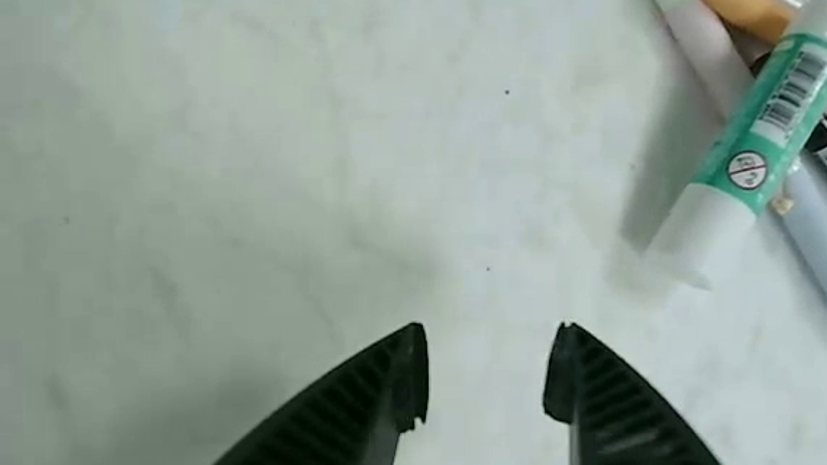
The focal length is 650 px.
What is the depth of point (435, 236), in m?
0.160
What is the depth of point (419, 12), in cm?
16.9
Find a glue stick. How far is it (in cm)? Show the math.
Pixel: (742, 173)
Endpoints: (730, 118), (795, 159)
Span in the image = √((795 - 730)² + (159 - 118)²) = 77 px
Real span ≈ 2.0 cm
Depth = focal length · real span / span in the image = 650 · 2.0 / 77 = 16.9 cm
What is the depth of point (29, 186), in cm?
13.2
